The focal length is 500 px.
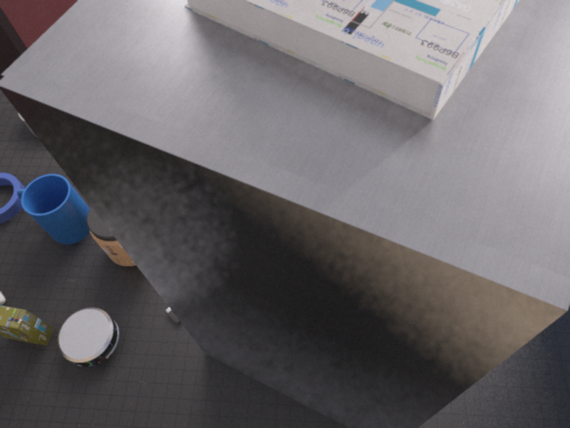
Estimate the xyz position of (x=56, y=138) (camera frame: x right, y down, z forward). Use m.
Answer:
(-0.137, -0.046, 0.298)

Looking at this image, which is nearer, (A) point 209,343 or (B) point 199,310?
(B) point 199,310

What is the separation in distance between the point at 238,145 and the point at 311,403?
521 mm

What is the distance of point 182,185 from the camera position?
0.268 metres

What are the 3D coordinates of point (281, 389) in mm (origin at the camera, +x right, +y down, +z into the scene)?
(-5, 245, 695)

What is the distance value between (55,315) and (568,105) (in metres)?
0.793

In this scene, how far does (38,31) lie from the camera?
8.089 ft

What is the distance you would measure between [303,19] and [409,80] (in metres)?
0.062

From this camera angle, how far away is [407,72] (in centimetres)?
23.2

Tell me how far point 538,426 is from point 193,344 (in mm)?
505

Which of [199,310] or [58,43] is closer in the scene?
[58,43]

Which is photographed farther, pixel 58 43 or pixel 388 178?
pixel 58 43

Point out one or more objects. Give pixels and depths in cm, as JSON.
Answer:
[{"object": "mug", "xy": [62, 218], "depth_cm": 81.0}, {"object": "box", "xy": [23, 326], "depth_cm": 71.9}, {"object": "can", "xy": [88, 337], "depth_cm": 74.9}]

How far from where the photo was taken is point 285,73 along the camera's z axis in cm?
26.4

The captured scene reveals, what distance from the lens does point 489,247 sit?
20.6cm

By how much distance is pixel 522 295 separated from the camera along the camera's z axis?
0.197m

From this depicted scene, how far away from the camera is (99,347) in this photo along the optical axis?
0.739m

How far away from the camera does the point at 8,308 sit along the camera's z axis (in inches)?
28.44
